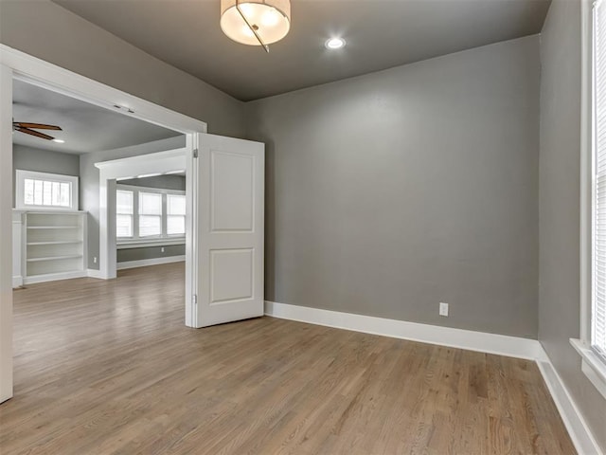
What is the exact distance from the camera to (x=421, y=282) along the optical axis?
3082 millimetres

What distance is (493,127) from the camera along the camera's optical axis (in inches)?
109

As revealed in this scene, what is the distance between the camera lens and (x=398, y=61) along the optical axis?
10.1 feet

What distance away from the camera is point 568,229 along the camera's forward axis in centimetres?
185

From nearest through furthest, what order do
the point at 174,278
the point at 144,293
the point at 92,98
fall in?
the point at 92,98
the point at 144,293
the point at 174,278

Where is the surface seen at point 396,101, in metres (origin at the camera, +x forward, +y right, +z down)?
(3.19, 0.95, -1.27)

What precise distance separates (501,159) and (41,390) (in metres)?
3.94

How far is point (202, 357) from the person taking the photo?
8.76 ft

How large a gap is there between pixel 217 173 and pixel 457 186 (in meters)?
2.47

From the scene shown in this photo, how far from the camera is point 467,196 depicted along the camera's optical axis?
288cm

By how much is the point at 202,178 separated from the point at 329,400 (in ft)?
8.07

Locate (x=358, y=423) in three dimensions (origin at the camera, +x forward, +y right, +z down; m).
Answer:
(1.80, 0.32, 1.12)

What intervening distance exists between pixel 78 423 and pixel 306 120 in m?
3.32

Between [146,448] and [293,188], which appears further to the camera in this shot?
[293,188]

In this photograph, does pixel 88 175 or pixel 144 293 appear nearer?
pixel 144 293

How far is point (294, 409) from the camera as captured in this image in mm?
1932

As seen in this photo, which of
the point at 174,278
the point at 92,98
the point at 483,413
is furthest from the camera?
the point at 174,278

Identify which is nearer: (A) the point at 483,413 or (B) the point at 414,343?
(A) the point at 483,413

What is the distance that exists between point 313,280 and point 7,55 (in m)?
3.11

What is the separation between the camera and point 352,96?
3.42 m

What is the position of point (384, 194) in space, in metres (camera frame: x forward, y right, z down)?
(3.26, 0.85, -0.34)

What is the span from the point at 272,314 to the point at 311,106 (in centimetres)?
256

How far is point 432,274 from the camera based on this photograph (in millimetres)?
3037
